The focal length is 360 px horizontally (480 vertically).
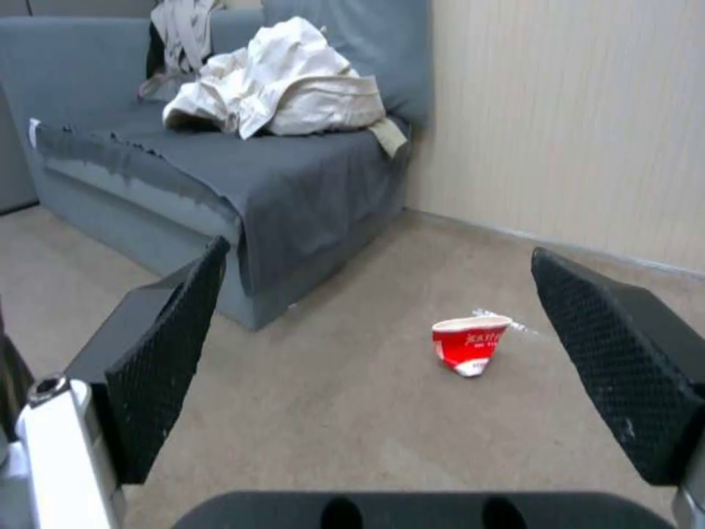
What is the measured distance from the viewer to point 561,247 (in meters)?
1.120

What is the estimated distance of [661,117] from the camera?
2.999ft

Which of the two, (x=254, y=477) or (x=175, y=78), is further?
(x=175, y=78)

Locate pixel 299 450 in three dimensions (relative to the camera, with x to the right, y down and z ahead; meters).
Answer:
(-0.093, 0.229, 0.602)

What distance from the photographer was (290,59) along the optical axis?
94.5cm

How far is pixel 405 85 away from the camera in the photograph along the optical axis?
110.5 centimetres

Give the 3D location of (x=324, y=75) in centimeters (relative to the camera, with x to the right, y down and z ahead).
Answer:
(-7.8, -37.4, 93.2)

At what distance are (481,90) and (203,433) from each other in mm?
1042

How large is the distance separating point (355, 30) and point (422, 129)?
13.34 inches

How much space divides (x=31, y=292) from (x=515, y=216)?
1469 millimetres

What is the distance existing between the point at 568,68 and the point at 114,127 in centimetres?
133.2

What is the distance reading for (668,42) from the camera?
87.1cm

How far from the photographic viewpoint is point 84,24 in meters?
1.409

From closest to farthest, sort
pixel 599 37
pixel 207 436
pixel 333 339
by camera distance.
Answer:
pixel 207 436
pixel 333 339
pixel 599 37

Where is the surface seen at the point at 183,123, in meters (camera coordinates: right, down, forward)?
(-0.499, -0.315, 1.044)

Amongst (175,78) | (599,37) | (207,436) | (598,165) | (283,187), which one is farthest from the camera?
(175,78)

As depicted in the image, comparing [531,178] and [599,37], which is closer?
[599,37]

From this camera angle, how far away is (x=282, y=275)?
805mm

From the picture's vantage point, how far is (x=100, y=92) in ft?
4.891

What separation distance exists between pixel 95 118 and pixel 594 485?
161.5 centimetres

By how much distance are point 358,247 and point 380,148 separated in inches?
9.25

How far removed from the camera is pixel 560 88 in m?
1.012

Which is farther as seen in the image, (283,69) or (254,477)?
(283,69)
